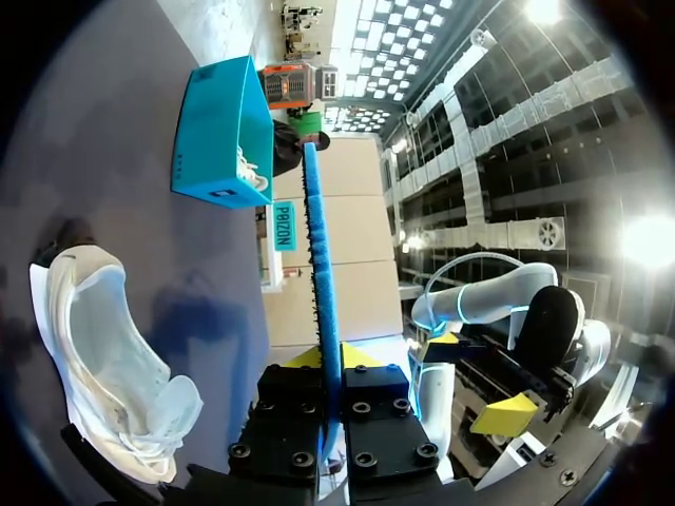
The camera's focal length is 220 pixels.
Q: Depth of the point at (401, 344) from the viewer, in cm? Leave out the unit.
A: 200.3
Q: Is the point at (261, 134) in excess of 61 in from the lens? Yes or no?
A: no
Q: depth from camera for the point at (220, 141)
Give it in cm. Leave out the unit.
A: 31.3
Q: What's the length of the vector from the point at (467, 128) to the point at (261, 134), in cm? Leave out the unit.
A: 508.3
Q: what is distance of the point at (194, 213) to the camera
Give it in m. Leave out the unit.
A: 0.416
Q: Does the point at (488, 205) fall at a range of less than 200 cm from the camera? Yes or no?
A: no
